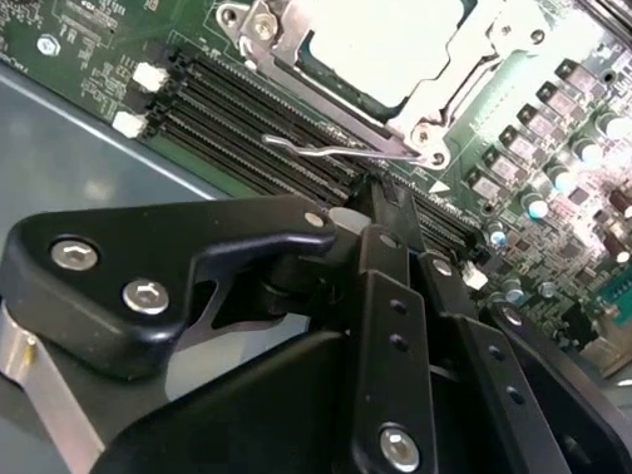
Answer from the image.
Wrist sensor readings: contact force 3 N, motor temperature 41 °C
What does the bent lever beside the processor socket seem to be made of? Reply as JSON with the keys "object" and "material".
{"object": "lever", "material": "metal"}
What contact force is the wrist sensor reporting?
The wrist sensor is reporting a contact force of 3 N.
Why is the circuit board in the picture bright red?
It isn't red; it's green.
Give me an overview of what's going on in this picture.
A black gripper with several screws is reaching over a computer motherboard, with its tips near a row of long dark slots. A processor socket with a metal frame and lever sits beyond the slots, and small electronic components crowd the right side. A plain grey surface lies beside the board.
Depth of the cpu at [380, 23] from the viewer? Roughly is fine.
168 mm.
